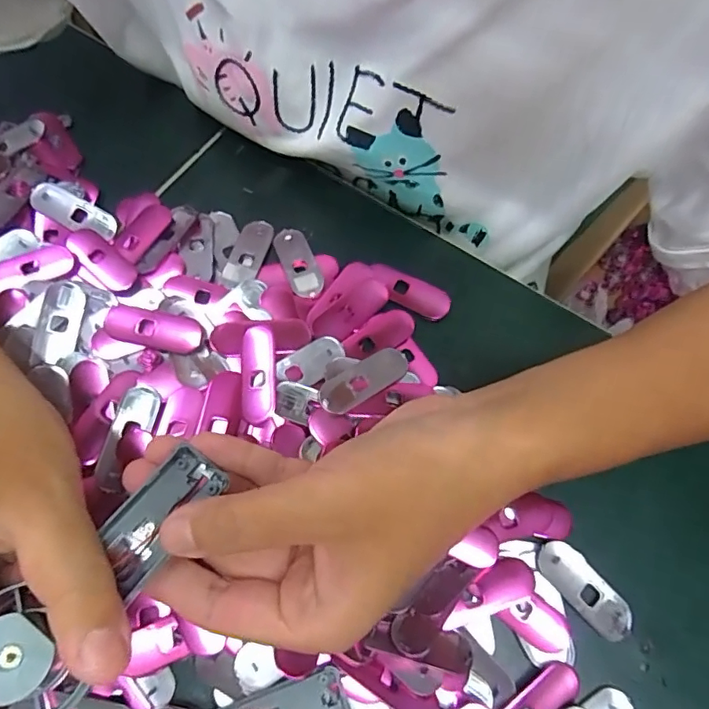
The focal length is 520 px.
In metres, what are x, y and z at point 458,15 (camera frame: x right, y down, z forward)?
(0.043, -0.140, 0.217)

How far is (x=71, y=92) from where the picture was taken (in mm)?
370

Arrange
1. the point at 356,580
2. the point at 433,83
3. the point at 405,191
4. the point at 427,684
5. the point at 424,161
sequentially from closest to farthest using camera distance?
the point at 356,580 < the point at 427,684 < the point at 433,83 < the point at 424,161 < the point at 405,191

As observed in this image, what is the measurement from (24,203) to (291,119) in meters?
0.156

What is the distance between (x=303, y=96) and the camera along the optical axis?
0.277 metres

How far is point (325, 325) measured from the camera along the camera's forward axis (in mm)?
278

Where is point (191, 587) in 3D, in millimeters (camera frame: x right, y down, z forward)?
(-55, 79, 178)

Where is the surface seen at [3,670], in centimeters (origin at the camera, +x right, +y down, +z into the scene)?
(-9.2, 8.3, 13.7)

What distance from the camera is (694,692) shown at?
22.9 centimetres

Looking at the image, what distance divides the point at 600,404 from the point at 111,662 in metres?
0.180

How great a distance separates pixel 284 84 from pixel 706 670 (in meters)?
0.340

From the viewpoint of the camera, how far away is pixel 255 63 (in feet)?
0.843

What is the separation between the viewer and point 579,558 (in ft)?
0.787

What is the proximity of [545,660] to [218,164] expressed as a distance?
0.317 meters

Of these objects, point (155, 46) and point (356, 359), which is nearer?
point (356, 359)

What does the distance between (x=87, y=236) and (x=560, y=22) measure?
251 mm

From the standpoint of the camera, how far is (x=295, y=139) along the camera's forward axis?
0.978ft

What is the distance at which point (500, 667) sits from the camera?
225 millimetres

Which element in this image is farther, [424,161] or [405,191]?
[405,191]

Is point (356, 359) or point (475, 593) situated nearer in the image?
point (475, 593)

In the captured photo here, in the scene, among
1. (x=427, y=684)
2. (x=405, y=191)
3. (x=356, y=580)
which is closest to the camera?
(x=356, y=580)

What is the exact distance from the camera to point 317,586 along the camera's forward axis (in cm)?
16.7

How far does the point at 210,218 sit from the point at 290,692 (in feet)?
0.798
